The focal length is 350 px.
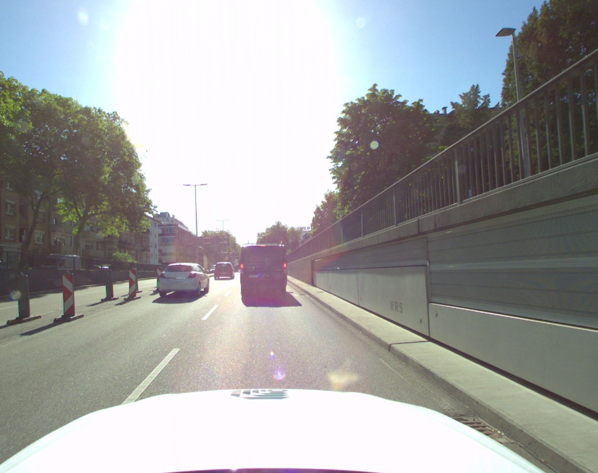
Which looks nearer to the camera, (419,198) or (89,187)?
(419,198)

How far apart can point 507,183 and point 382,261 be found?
373 cm

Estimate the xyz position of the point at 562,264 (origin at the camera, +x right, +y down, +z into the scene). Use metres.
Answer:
(2.36, 0.26, 3.51)

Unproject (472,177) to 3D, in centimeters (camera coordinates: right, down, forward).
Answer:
(234, -79, 523)

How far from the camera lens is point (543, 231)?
3.71 m

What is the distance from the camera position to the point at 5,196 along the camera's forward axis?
113 feet

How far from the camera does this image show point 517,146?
435 cm

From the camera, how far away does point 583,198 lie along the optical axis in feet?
10.8

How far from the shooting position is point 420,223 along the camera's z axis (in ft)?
19.7

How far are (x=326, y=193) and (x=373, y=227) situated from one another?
5153 cm

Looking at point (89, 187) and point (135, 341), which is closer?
point (135, 341)

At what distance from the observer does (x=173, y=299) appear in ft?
43.2

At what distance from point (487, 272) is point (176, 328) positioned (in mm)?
6071

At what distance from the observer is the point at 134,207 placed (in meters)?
41.2

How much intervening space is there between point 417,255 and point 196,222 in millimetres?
28056

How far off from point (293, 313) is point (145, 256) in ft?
243

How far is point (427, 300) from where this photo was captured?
5969 mm

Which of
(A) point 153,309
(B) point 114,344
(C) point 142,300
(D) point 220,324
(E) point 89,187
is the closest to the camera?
(B) point 114,344

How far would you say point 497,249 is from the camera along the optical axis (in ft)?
14.3

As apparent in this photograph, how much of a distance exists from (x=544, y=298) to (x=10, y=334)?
29.4ft

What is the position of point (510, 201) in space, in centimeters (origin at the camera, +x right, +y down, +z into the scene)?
(215, -35, 396)

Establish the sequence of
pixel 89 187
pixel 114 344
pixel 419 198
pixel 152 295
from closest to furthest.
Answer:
pixel 114 344
pixel 419 198
pixel 152 295
pixel 89 187
